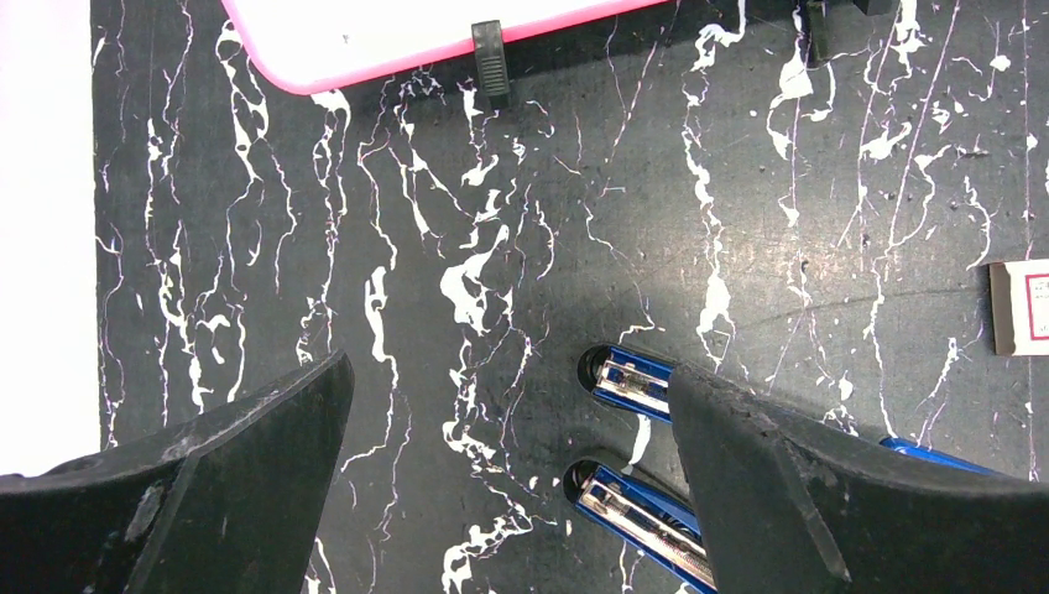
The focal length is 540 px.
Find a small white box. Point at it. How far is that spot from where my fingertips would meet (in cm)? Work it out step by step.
Where the fingertips would meet: at (506, 366), depth ≈ 14.9 cm
Small white box: at (1017, 277), depth ≈ 21.4 cm
Ahead = object depth − fingertip depth = 21.4 − 14.9 = 6.5 cm
Right of the fingertips ≈ 20.7 cm
Down from the fingertips ≈ -2.8 cm
Total distance = √(ahead² + right² + down²) = √(6.5² + 20.7² + (-2.8)²) = 21.9 cm
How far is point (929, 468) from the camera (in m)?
0.074
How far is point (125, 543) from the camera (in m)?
0.064
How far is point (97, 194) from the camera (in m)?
0.348
